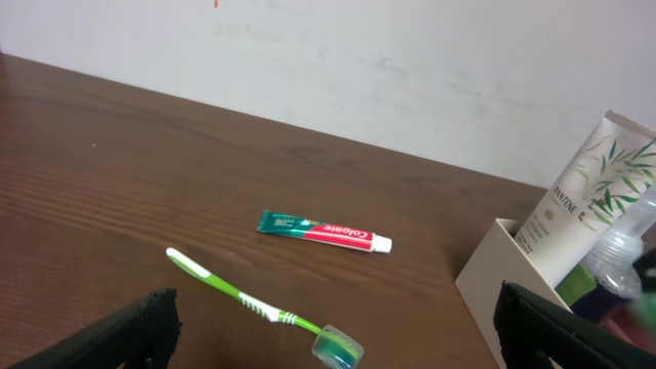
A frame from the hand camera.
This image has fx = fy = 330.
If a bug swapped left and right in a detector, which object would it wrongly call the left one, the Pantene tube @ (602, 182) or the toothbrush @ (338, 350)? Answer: the Pantene tube
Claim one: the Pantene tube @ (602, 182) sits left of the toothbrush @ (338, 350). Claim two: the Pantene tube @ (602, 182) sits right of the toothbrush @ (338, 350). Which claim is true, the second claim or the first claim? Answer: the second claim
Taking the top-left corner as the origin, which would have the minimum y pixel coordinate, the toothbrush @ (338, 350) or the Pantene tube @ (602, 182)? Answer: the Pantene tube
